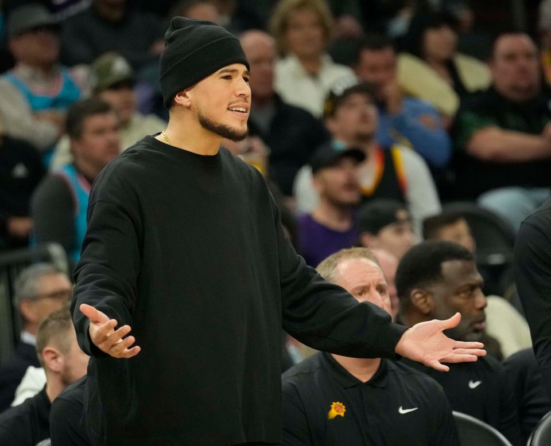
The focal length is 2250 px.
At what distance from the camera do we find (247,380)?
6477 millimetres

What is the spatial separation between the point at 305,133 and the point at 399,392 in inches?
329

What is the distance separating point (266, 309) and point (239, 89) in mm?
658

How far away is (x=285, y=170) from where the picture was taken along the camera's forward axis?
16.2m

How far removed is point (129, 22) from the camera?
60.5ft

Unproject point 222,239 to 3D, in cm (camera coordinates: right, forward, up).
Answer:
(-15, 649, -5)

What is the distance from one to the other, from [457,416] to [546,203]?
947mm

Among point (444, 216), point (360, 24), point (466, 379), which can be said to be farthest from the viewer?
point (360, 24)

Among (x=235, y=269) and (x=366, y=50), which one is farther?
(x=366, y=50)

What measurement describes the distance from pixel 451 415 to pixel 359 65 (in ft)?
33.3

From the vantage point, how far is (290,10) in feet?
59.0

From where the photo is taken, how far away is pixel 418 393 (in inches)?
331

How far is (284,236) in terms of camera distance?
281 inches

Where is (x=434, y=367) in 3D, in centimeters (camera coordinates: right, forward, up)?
(46, 656, -42)

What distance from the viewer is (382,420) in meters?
8.20

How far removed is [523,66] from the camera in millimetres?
17234

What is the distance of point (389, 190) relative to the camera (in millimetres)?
15703

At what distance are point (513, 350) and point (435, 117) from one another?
6231 mm

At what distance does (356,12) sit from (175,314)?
51.3 feet

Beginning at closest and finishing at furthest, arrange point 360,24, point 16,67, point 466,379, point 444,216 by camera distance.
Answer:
point 466,379 < point 444,216 < point 16,67 < point 360,24

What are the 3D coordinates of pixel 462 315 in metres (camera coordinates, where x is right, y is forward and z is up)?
(0.81, 9.69, -0.40)

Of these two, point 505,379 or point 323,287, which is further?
point 505,379

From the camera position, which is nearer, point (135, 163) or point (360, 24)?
point (135, 163)
